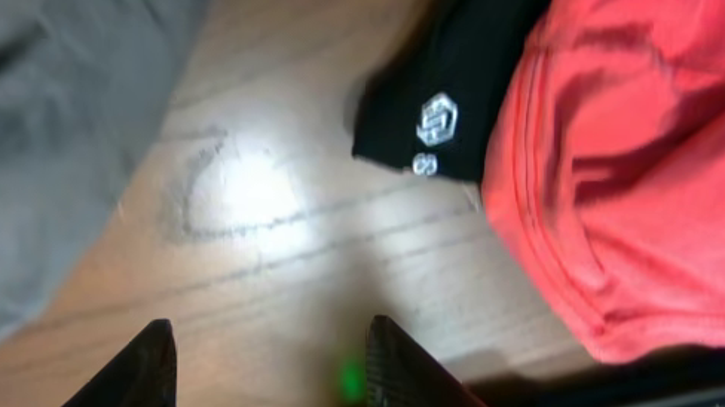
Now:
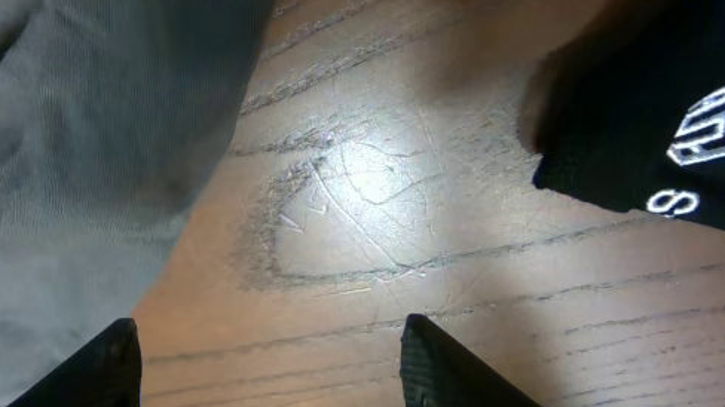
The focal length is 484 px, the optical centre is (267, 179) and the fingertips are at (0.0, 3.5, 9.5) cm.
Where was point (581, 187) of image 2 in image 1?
[375, 154]
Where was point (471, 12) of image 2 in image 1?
[312, 50]
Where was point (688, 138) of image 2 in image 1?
[429, 129]
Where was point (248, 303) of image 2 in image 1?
[166, 255]
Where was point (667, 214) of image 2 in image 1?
[424, 175]
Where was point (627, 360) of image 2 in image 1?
[422, 279]
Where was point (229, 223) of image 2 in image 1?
[153, 193]
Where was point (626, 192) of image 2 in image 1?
[400, 160]
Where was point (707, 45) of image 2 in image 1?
[431, 74]
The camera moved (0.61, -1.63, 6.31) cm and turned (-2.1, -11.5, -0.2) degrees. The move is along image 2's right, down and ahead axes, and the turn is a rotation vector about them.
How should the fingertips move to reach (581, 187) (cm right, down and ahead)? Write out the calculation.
In image 1: (375, 154)
Lens distortion: small
Without the rotation = (375, 154) rotated by (2.1, 11.5, 0.2) degrees = (484, 134)
Shift in x = 484 - 581 = -97 px
Pixels from centre = 484 - 267 = 217 px
Depth = (focal length * move right - pixels from centre * move ahead) / shift = (484 * 0.61 - 217 * 6.31) / (-97) = (295.24 - 1369.27) / (-97) = -1074.03 / (-97) = 11.1 cm
Right of the camera = (x - centre x) * depth / focal length = (581 - 267) * 11.1 / 484 = 7.2 cm
Down from the camera = (y - centre y) * depth / focal length = (187 - 179) * 11.1 / 484 = 0.2 cm
From the fingertips = (right, down, depth) - fingertips = (7.2, 0.2, 11.1) - (0.0, 3.5, 9.5) = (7.2, -3.3, 1.6) cm
Between the fingers? no
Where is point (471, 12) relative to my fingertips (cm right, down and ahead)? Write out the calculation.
In image 1: (312, 50)
Lens distortion: small
Without the rotation = (312, 50) rotated by (2.1, 11.5, 0.2) degrees = (415, 25)
Shift in x = 415 - 471 = -56 px
Pixels from centre = 415 - 267 = 148 px
Depth = (focal length * move right - pixels from centre * move ahead) / shift = (484 * 0.61 - 148 * 6.31) / (-56) = (295.24 - 933.88) / (-56) = -638.64 / (-56) = 11.4 cm
Right of the camera = (x - centre x) * depth / focal length = (471 - 267) * 11.4 / 484 = 4.8 cm
Down from the camera = (y - centre y) * depth / focal length = (12 - 179) * 11.4 / 484 = -3.9 cm
From the fingertips = (right, down, depth) - fingertips = (4.8, -3.9, 11.4) - (0.0, 3.5, 9.5) = (4.8, -7.4, 1.9) cm
Between the fingers? no
